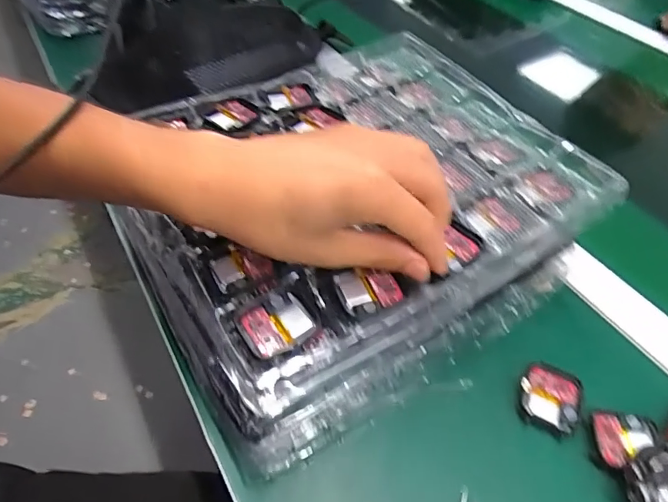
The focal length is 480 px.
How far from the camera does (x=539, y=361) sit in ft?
1.10

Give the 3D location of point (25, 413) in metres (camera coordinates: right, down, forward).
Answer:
(-0.649, 0.340, 1.007)

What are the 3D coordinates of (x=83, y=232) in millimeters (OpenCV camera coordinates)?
(-724, -52, 1385)

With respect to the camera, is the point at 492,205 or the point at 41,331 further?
the point at 41,331

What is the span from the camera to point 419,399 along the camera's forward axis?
331 millimetres

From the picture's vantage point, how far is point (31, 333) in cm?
111.1

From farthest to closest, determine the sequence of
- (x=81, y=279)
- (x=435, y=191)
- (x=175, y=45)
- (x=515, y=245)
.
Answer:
(x=81, y=279) → (x=175, y=45) → (x=515, y=245) → (x=435, y=191)

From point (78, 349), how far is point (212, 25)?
876 millimetres

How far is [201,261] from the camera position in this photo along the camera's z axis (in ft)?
0.99

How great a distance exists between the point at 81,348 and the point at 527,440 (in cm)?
106.5

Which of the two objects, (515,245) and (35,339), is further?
(35,339)

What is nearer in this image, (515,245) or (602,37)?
(515,245)

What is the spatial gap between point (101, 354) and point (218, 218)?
39.37 inches

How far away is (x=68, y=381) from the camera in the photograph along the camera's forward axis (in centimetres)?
105.4

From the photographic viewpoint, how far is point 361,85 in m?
0.44

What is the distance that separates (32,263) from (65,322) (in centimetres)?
24.0

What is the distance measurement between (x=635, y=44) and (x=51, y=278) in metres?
1.34

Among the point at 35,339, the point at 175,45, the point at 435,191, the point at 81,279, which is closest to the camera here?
the point at 435,191

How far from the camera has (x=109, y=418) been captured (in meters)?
1.02

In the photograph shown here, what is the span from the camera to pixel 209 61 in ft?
1.63

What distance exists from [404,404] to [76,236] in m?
1.33

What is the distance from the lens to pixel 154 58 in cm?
48.8

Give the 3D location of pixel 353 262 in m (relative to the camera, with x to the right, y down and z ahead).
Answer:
(0.011, 0.007, 0.268)
